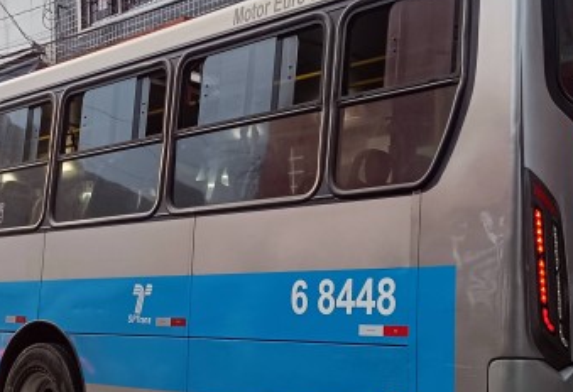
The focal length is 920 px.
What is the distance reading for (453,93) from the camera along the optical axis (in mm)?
4587

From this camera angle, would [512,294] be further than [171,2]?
No

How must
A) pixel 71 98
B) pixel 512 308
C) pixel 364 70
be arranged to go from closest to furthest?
1. pixel 512 308
2. pixel 364 70
3. pixel 71 98

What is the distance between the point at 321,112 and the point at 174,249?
4.61 feet

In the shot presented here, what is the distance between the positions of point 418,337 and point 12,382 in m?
3.77

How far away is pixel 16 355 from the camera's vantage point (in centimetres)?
708

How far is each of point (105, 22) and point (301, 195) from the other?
11797 mm

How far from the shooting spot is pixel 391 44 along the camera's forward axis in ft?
16.2

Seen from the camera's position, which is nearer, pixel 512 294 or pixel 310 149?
pixel 512 294

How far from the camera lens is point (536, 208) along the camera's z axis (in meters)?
4.29

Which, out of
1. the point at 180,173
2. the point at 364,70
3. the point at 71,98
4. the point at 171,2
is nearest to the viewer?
the point at 364,70

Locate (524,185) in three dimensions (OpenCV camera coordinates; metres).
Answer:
(1.08, -0.05, 4.29)

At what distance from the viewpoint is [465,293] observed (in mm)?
4355

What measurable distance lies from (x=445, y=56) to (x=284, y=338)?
172cm

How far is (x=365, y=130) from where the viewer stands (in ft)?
16.2

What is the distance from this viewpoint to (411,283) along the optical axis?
14.9 feet

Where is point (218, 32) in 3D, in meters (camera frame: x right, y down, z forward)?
(-0.43, -1.04, 5.94)

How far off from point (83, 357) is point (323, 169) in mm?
2474

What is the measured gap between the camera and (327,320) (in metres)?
4.87

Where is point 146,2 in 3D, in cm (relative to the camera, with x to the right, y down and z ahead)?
(-236, -325, 1559)

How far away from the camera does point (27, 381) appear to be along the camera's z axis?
6916mm

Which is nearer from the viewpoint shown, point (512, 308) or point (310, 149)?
point (512, 308)

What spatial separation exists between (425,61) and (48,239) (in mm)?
3462
